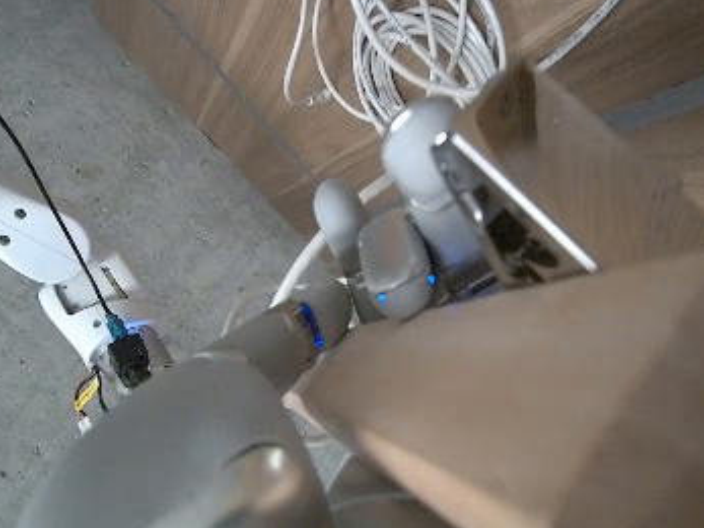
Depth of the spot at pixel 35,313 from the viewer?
0.723 m
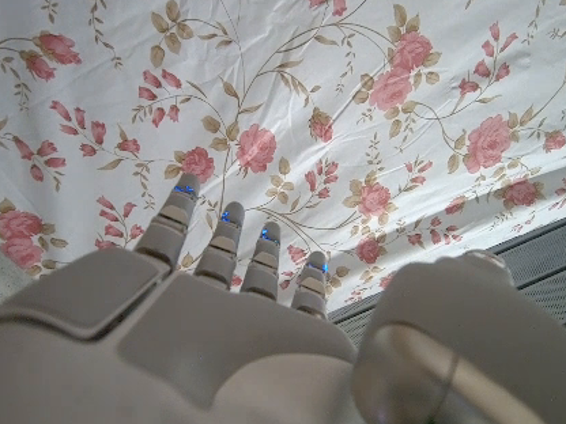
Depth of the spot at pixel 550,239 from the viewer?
1.489 m
